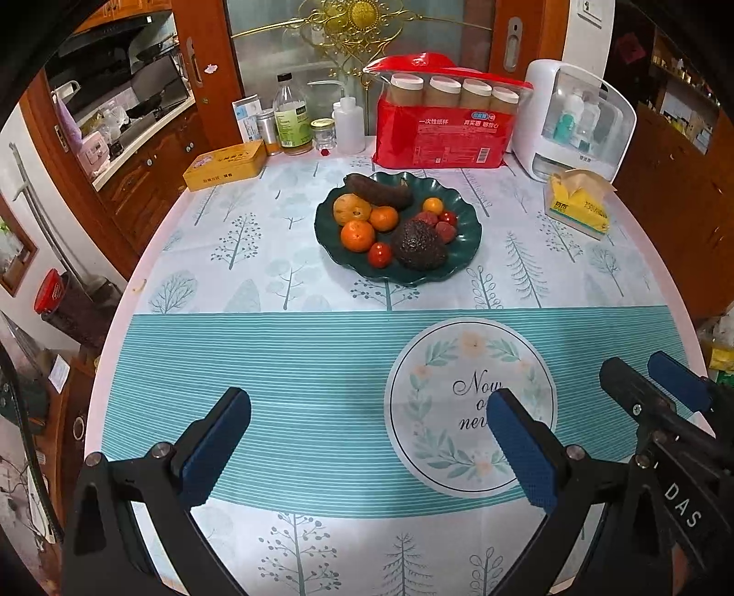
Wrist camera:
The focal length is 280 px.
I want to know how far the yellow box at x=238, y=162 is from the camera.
0.477 m
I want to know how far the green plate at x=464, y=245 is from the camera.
0.364 m
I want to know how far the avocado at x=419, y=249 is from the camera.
0.317 m
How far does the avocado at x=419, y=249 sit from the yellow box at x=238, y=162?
0.427 m
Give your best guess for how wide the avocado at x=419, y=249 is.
0.057 m
